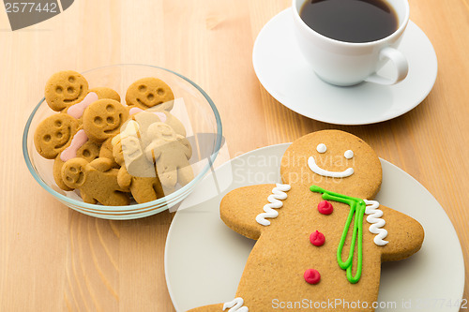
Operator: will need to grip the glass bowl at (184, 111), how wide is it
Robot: Looks like 0.17 m.
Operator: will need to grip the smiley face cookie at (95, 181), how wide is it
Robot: Looks like 0.04 m.
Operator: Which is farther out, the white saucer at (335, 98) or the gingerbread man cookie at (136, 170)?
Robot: The white saucer is deeper.
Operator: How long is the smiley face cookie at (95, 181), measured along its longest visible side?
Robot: Probably 0.06 m.
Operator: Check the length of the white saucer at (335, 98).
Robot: It comes to about 0.16 m.
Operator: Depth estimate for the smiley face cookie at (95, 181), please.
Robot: Close to 0.60 m.
